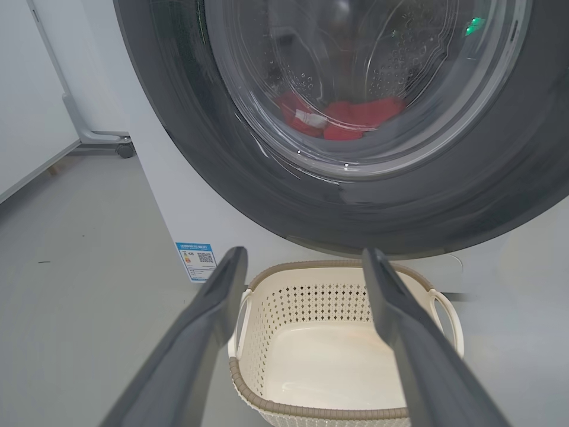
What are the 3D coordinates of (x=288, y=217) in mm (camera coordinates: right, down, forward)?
(6, 6, 379)

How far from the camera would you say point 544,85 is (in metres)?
0.27

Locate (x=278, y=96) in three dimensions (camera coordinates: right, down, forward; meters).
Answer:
(-0.008, -0.158, 0.402)

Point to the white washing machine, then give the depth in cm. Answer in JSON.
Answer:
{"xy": [185, 196], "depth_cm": 46.9}

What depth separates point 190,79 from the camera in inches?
13.80

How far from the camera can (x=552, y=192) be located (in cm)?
24.7

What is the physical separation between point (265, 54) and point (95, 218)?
649 millimetres

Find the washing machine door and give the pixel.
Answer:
[416, 201]

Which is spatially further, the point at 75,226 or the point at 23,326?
the point at 75,226

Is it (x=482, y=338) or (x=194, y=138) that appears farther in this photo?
(x=482, y=338)

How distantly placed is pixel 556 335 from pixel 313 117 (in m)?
0.58

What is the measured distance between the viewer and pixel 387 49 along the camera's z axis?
35.5 cm

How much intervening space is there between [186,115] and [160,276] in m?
0.38

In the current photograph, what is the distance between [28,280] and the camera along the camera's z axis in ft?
2.04

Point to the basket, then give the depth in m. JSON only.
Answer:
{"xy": [340, 356], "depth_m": 0.460}

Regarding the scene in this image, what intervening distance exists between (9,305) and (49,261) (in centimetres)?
11.8

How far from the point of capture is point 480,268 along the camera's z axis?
48.4 cm

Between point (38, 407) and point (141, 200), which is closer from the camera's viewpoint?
point (38, 407)

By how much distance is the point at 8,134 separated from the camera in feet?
2.69

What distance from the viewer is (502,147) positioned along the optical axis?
0.998ft
